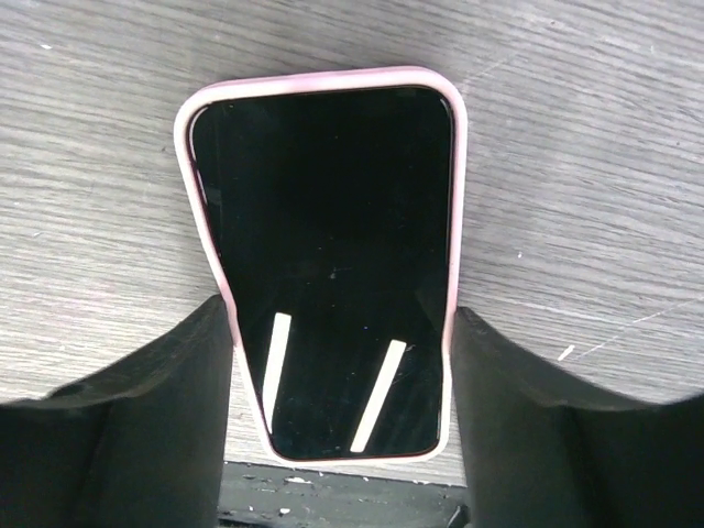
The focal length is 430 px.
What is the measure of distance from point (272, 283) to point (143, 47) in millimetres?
72

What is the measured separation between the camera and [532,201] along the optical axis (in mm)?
135

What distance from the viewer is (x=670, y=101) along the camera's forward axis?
12.0 cm

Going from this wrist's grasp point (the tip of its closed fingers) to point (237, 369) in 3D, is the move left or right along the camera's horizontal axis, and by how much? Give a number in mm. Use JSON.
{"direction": "left", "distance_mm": 43}

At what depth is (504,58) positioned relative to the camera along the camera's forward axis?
0.11m

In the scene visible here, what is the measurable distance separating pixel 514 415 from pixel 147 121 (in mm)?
118

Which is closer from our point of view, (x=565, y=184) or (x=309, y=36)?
(x=309, y=36)

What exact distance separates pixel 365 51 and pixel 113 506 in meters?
0.11

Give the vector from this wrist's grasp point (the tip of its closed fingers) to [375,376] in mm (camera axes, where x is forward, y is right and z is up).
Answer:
(7, 11, -23)

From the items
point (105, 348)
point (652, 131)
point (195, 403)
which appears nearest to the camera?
point (195, 403)

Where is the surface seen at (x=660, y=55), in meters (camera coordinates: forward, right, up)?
(0.113, 0.082, 0.055)

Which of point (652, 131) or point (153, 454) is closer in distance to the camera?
point (153, 454)

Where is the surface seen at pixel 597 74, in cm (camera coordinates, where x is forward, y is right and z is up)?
(11.5, 6.6, 5.1)

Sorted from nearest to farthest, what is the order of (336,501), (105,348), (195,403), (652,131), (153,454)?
(153,454), (195,403), (652,131), (105,348), (336,501)

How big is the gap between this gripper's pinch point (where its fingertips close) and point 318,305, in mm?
13

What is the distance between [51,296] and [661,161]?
0.20 metres

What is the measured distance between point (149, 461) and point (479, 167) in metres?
0.11

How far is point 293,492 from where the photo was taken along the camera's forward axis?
0.21 meters

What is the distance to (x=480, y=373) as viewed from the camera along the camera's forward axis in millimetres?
111

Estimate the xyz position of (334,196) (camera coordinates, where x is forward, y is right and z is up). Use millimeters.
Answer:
(122, -5, 19)

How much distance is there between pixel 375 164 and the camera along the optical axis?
0.386ft

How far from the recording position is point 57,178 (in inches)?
4.91

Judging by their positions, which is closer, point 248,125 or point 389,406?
point 248,125

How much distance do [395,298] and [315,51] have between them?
0.08 m

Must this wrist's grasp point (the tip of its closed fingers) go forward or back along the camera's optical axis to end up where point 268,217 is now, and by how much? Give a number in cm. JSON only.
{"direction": "back", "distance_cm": 2.5}

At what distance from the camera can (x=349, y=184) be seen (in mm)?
120

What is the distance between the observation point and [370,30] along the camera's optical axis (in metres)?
0.11
